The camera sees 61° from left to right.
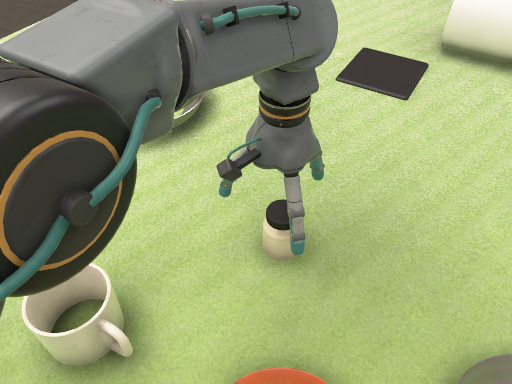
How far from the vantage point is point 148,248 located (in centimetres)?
65.7

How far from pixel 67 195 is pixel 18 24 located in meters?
3.473

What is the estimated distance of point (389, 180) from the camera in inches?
29.89

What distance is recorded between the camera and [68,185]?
0.190 meters

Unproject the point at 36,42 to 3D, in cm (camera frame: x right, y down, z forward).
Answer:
(-11.1, -7.6, 21.9)

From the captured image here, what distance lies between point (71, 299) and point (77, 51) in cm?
45.6

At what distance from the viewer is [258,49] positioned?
1.072 ft

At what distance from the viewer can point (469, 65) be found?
1039mm

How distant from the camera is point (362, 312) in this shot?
0.579 metres

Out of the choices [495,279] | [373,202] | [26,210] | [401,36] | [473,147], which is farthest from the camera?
[401,36]

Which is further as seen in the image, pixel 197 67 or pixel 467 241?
pixel 467 241

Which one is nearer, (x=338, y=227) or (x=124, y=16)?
(x=124, y=16)

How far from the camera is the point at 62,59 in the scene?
207 mm

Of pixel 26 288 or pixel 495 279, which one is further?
pixel 495 279

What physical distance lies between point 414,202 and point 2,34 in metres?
3.163

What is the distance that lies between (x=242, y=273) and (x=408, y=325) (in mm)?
233

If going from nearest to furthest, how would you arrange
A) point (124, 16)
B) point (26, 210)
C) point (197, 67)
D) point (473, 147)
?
1. point (26, 210)
2. point (124, 16)
3. point (197, 67)
4. point (473, 147)

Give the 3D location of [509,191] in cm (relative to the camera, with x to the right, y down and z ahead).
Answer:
(43.2, -0.1, 73.8)

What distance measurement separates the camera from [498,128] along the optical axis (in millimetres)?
863

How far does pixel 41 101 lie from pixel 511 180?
792 mm

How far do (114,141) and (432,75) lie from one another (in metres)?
0.962

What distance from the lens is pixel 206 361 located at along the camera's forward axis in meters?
0.533

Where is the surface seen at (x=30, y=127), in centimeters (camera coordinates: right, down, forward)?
(-8.7, -2.5, 16.7)
